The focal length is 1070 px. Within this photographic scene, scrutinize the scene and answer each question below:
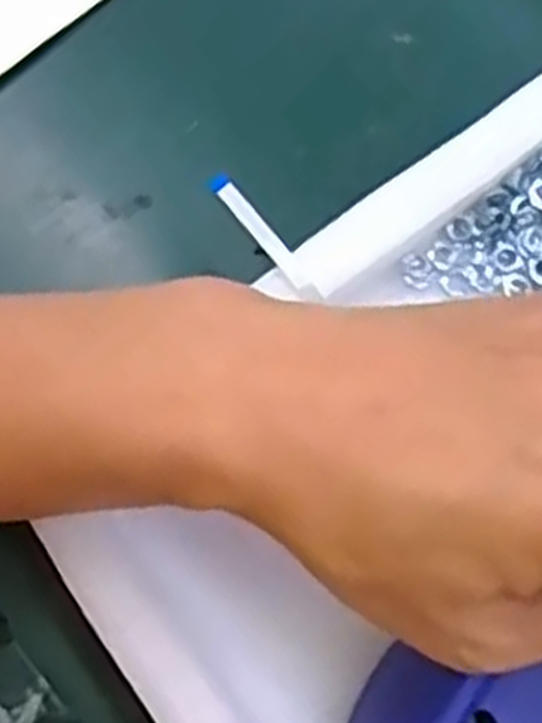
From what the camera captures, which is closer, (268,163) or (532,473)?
(532,473)

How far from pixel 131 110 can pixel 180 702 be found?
21.6cm

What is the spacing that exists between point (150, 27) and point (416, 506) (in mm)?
241

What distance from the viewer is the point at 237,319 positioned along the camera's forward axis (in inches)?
11.20

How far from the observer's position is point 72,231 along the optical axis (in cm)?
39.8

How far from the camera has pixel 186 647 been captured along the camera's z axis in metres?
0.34

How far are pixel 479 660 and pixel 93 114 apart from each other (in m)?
0.24

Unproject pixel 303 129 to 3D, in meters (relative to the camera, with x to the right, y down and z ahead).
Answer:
(0.013, -0.093, 0.423)

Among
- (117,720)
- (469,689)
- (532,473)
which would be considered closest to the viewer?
(532,473)

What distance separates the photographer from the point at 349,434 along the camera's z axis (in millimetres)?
265

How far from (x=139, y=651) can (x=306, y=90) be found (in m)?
0.22

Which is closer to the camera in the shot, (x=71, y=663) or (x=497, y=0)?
(x=71, y=663)

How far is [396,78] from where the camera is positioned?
0.43m

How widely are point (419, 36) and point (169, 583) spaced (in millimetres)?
241

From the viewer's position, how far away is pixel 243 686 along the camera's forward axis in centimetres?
33.7

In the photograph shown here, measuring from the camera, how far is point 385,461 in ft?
0.86

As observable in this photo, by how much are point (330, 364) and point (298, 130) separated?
0.17 m

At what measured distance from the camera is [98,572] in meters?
0.34

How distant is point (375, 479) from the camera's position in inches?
10.28

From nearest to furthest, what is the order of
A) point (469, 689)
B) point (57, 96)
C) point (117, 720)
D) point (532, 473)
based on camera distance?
point (532, 473)
point (469, 689)
point (117, 720)
point (57, 96)

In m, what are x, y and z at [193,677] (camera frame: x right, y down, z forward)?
(-0.024, 0.093, 0.333)

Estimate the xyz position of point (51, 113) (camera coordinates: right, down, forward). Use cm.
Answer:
(-8.6, -9.7, 40.8)

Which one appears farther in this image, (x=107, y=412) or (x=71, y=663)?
(x=71, y=663)
